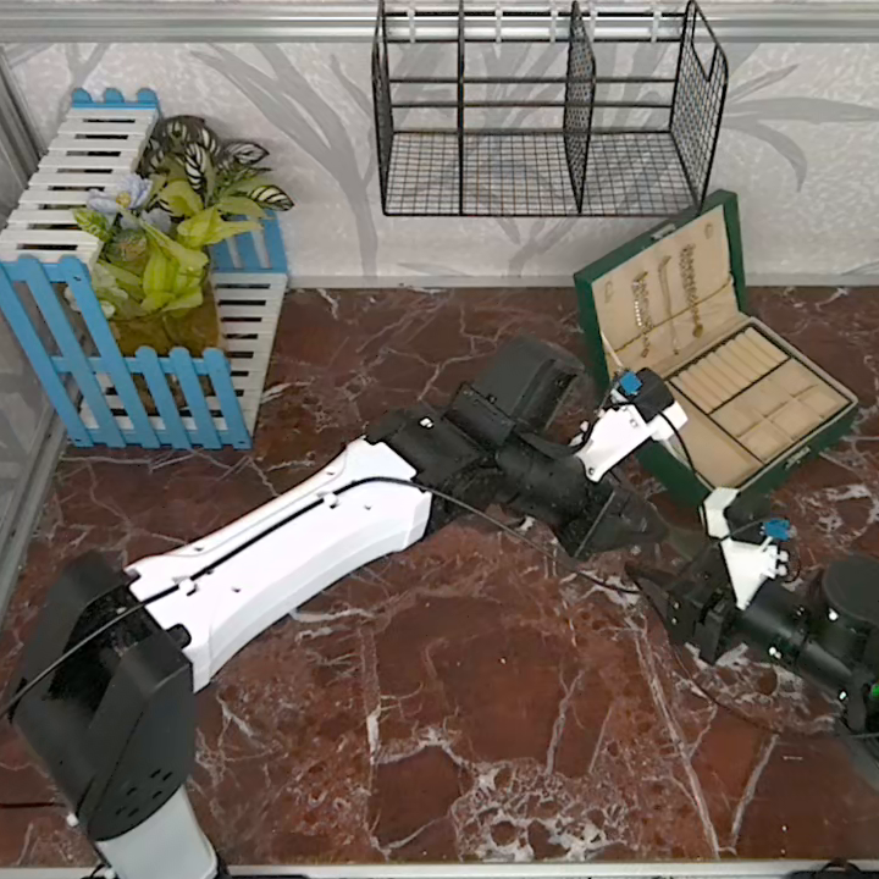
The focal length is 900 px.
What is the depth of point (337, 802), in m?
0.816
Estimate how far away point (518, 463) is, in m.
0.663
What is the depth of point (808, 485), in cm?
102.6
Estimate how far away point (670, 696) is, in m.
0.879
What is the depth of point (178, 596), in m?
0.465
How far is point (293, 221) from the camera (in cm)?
119.2
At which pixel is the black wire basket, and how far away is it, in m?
(482, 111), 1.065 m
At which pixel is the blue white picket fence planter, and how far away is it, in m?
(42, 278), 0.867 m
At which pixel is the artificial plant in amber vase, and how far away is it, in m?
(158, 236), 0.904 m
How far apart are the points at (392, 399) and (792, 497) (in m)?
0.485
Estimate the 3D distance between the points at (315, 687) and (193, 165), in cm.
56.0
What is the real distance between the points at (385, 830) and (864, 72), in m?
0.950
